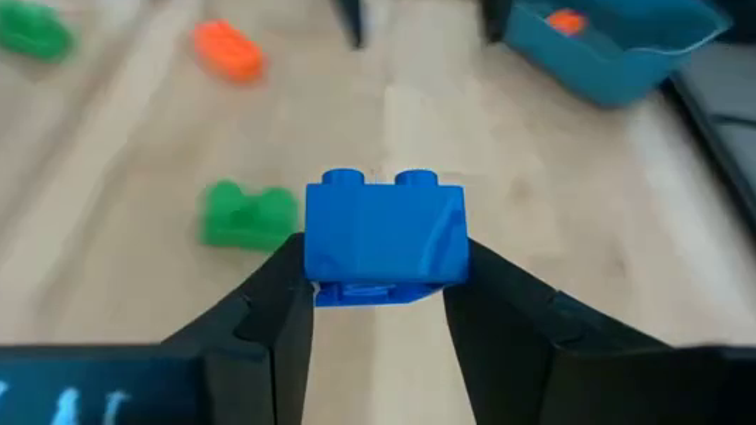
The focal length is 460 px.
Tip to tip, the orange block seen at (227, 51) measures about 7cm.
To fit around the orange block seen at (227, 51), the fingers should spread 4cm.
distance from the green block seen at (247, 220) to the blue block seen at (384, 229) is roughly 21cm
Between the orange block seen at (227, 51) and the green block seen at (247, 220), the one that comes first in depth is the green block.
